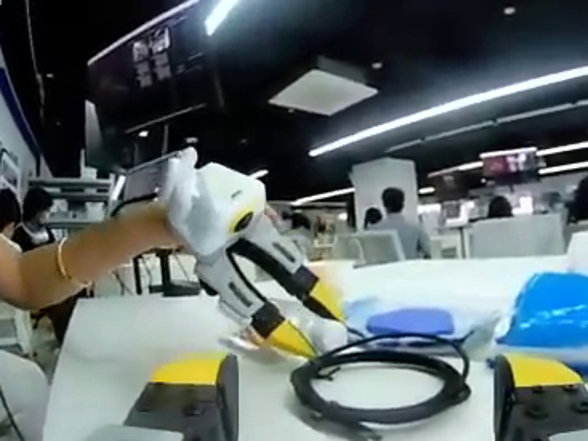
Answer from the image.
Depth estimate for the blue pack located at (x=577, y=318), please. (in m)
0.17 m
Depth estimate for the flat pack located at (x=412, y=321), please. (in m)
0.36 m
Depth estimate for the surface at (x=289, y=63), please. (in m)
3.63 m
Depth estimate for the surface at (x=314, y=2), please. (in m)
2.65 m
